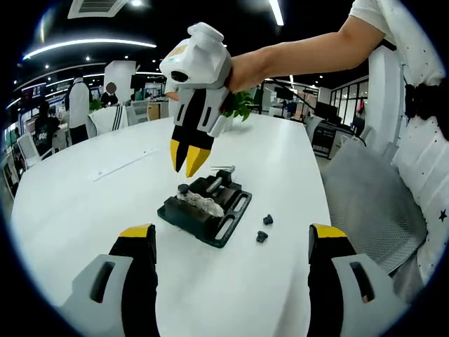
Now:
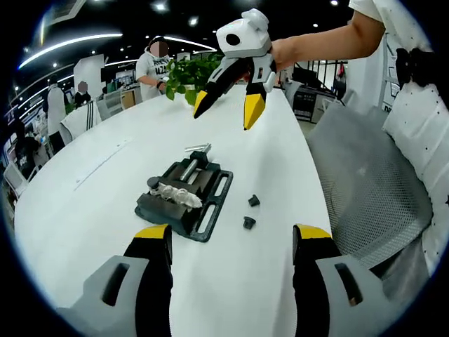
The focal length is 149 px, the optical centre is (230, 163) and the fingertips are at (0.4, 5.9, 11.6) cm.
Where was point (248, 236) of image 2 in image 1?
[260, 248]
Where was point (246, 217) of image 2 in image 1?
[260, 231]
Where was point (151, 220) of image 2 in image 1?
[171, 222]
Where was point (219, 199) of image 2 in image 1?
[238, 214]
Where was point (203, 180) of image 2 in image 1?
[226, 195]
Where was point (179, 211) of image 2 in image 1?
[204, 216]
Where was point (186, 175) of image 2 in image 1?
[212, 189]
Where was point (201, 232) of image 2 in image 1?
[218, 238]
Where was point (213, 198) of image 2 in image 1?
[232, 212]
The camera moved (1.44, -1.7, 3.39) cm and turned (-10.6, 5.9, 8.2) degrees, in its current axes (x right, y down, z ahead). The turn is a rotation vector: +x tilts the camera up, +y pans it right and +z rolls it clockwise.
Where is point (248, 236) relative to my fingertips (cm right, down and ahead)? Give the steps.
Same point in image 1: (260, 248)
Lens distortion: too large to triangulate
Depth by eye ≈ 19.3 cm
Right of the camera ≈ 2.6 cm
Down from the camera ≈ 10.4 cm
From the fingertips = (right, down, depth) − fingertips = (2.6, 10.4, 19.3) − (0.4, 5.9, 11.6) = (2.2, 4.5, 7.7) cm
Between the fingers? no
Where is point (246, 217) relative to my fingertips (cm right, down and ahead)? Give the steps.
Same point in image 1: (260, 231)
Lens distortion: too large to triangulate
Depth by eye ≈ 20.7 cm
Right of the camera ≈ 2.4 cm
Down from the camera ≈ 7.8 cm
From the fingertips = (right, down, depth) − fingertips = (2.4, 7.8, 20.7) − (0.4, 5.9, 11.6) = (2.0, 1.9, 9.1) cm
Between the fingers? no
